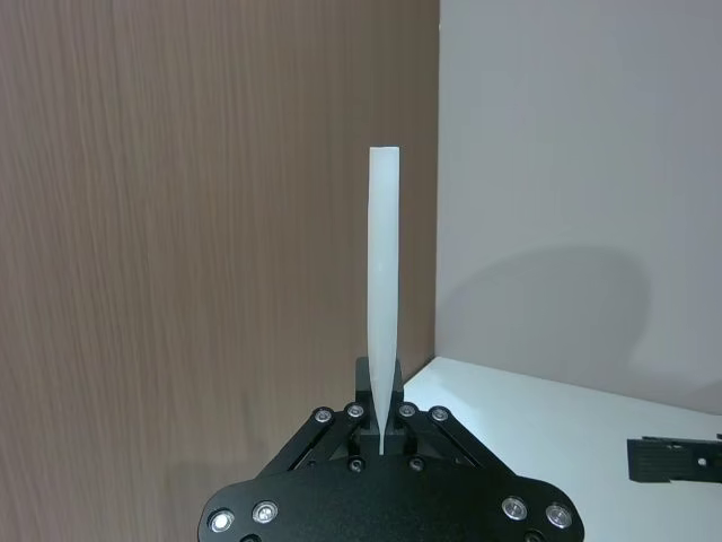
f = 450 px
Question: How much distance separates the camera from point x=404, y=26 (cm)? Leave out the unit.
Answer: 63.0

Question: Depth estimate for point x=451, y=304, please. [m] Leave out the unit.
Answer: 0.825

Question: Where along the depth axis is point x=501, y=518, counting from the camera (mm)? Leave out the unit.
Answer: 122

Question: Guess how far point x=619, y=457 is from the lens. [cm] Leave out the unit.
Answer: 55.2

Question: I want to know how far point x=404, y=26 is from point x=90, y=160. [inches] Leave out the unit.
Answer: 19.6

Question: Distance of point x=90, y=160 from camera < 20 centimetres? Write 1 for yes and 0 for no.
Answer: 0

